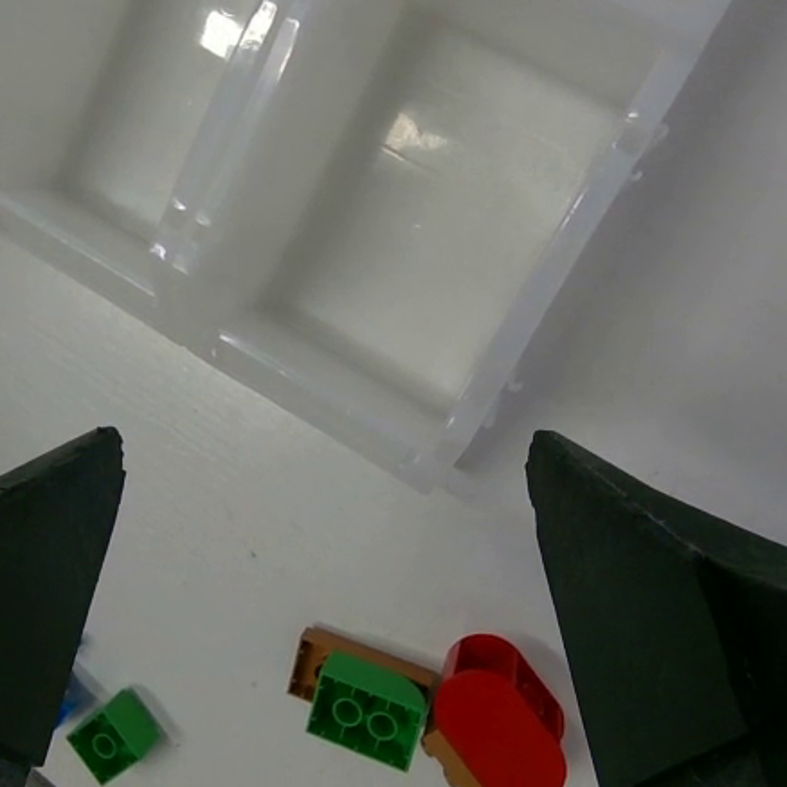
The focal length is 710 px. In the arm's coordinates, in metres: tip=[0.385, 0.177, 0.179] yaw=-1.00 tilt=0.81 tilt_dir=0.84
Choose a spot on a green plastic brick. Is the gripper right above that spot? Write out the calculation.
Green plastic brick: at (371, 710)
Where the gripper would land: (441, 361)
Offset right in the image ≈ -0.024 m
Offset up in the image ≈ -0.150 m
Image right, in the arm's axes = (cos(yaw), sin(yaw)) = (cos(-1.00), sin(-1.00)) = (0.540, -0.841)
Image up, in the arm's axes = (-sin(yaw), cos(yaw)) = (0.841, 0.540)
Move = offset right · image right + offset up · image up = -0.024 · (0.540, -0.841) + (-0.150) · (0.841, 0.540) = (-0.139, -0.061) m
Target = tip + move = (0.385, 0.177) + (-0.139, -0.061) = (0.246, 0.116) m
Distance to move = √((-0.139)² + (-0.061)²) = 0.152 m
Lined up (within 0.02 m)? 0.152 ≥ 0.02, so no
